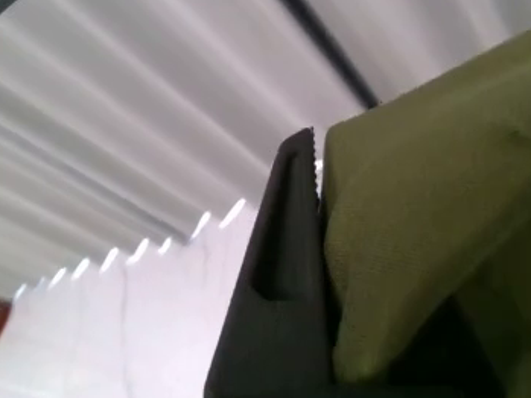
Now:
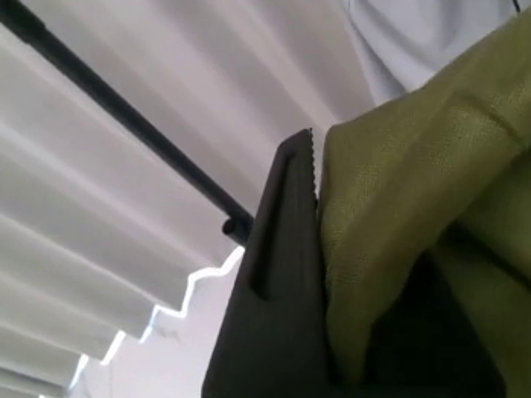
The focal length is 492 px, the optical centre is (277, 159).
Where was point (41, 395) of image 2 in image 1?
[168, 238]
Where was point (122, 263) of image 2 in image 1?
[253, 140]
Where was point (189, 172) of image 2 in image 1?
[346, 73]
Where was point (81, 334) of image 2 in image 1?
[207, 195]
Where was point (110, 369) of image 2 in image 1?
[226, 232]
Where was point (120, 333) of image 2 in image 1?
[241, 201]
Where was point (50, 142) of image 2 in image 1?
[206, 12]
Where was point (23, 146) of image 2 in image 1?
[181, 13]
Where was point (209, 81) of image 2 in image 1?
out of view
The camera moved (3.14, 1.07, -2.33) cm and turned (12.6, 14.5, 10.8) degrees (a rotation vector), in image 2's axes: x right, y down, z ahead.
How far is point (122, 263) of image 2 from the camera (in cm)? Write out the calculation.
In image 1: (253, 140)
Lens distortion: small
Without the rotation = (253, 140) rotated by (-12.6, -14.5, -10.8) degrees = (130, 268)
Parallax in x = 130 - 122 = 8 px, too small to triangulate
Estimated depth ≈ 149.5 cm
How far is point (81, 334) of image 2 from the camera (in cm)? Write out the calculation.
In image 1: (207, 195)
Lens distortion: small
Without the rotation = (207, 195) rotated by (-12.6, -14.5, -10.8) degrees = (86, 341)
Parallax in y = 341 - 334 = 7 px, too small to triangulate
Estimated depth ≈ 162.3 cm
